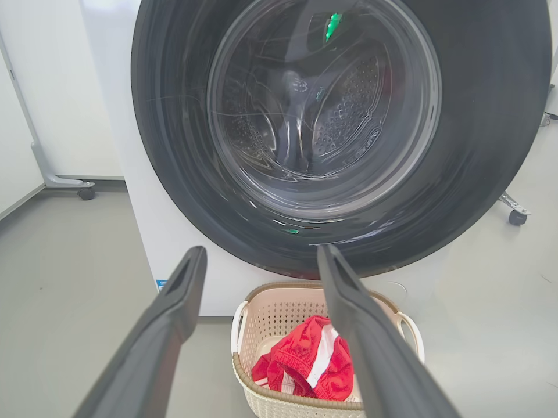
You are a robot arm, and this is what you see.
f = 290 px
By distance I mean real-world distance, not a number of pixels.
Estimate the distance that separates pixel (118,326) and pixel (394,218). -> Between pixel (118,326) and pixel (394,218), the distance is 53.4 cm.
Give the depth of pixel (316,211) relative to the camera. -> Measured from the camera, pixel (316,211) is 46.9 cm away.
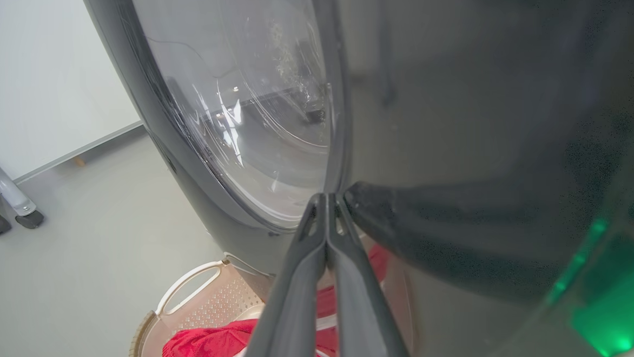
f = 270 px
Estimate the distance that separates pixel (24,235) and pixel (33,220). -> Between pixel (24,235) and pixel (33,220), the distance is 6.3 cm.
Give the depth of pixel (163,174) relative to the camera. -> Measured from the camera, pixel (163,174) is 87.8 cm away.
